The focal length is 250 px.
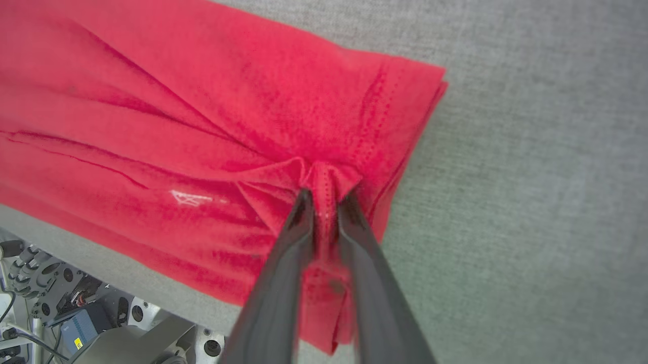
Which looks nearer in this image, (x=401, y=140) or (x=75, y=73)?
(x=401, y=140)

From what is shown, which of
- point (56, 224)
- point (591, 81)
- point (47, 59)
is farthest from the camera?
point (56, 224)

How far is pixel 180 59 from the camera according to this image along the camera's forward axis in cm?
10.8

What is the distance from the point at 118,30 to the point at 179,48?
3.6 centimetres

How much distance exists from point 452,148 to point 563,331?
0.294 feet

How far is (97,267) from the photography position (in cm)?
16.3

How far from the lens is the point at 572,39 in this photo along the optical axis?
0.270 feet

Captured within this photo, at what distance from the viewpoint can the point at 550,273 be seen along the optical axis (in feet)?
0.308

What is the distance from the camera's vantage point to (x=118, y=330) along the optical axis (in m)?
0.314

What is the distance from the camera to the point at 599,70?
0.082 m

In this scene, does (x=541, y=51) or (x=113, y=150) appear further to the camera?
(x=113, y=150)

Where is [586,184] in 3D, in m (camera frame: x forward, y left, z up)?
(0.087, -0.096, -0.002)

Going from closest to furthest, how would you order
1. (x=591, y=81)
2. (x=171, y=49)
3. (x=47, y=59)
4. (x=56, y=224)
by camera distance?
(x=591, y=81)
(x=171, y=49)
(x=47, y=59)
(x=56, y=224)

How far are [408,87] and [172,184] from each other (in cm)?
11.7

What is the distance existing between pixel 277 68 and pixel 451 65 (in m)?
0.066

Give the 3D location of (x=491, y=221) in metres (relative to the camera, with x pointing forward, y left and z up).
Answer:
(0.095, -0.065, -0.017)

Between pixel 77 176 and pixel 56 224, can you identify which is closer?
pixel 77 176

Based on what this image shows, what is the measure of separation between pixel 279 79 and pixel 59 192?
0.153 m

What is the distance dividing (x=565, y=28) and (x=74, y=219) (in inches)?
10.48

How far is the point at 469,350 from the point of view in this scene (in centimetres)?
10.6

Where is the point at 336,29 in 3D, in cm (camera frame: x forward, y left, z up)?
(9.6, -0.5, 5.8)

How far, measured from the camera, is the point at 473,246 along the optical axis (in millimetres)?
98

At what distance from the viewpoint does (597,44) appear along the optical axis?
0.266 feet
